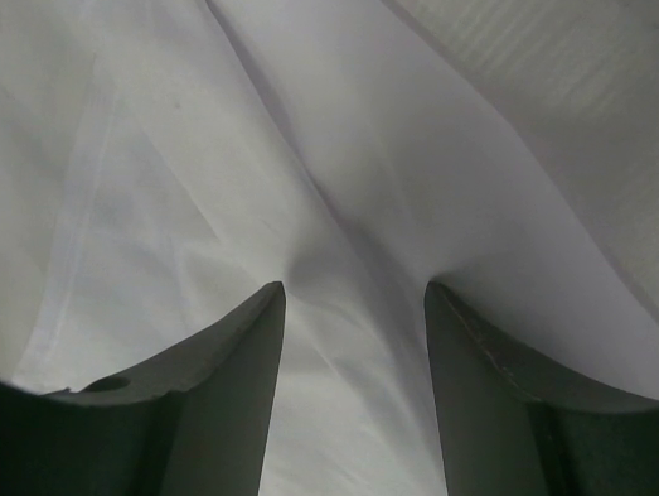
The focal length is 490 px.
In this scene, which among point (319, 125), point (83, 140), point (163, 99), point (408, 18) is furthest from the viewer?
point (83, 140)

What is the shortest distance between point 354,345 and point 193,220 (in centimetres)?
8.3

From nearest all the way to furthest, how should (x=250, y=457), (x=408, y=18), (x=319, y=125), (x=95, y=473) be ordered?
(x=95, y=473) → (x=250, y=457) → (x=408, y=18) → (x=319, y=125)

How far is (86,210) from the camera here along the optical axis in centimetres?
23.8

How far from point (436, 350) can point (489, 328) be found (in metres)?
0.025

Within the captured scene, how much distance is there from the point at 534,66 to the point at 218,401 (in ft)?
0.348

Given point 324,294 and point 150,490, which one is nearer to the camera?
point 150,490

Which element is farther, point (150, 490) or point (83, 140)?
point (83, 140)

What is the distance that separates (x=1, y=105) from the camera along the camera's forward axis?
0.824 feet

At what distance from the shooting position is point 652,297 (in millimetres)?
120

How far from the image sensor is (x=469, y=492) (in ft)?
0.296

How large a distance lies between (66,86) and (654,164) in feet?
0.743

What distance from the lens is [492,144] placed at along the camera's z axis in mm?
130

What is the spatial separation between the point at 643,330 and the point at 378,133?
0.298 ft

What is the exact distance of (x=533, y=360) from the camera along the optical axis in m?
0.087

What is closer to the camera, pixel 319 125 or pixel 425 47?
pixel 425 47

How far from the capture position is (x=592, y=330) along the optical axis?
12.9 cm

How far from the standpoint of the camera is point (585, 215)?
123mm

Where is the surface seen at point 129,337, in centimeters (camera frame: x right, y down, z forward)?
(-10.0, 4.5, 25.2)

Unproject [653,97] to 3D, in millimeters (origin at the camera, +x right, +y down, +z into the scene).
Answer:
(75, -35, 108)

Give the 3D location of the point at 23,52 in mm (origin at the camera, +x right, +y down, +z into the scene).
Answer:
(-139, -89, 229)

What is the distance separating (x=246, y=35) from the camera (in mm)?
163

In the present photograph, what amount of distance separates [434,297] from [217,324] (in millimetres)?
59
